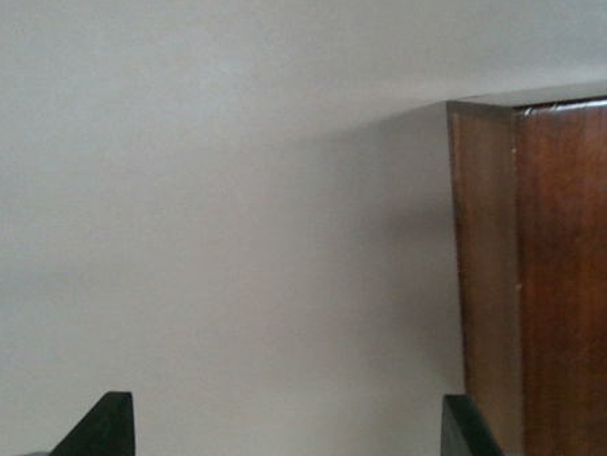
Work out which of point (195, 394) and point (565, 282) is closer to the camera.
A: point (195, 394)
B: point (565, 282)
B
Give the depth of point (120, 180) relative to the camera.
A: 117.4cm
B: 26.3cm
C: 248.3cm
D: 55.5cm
D
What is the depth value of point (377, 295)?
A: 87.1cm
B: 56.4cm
B
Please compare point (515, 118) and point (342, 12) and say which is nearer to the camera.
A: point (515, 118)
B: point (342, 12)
A
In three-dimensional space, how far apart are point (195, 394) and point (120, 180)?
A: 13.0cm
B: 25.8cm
B
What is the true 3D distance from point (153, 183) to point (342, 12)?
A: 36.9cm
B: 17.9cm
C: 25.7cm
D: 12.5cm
C
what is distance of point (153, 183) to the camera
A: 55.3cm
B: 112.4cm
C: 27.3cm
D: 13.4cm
A
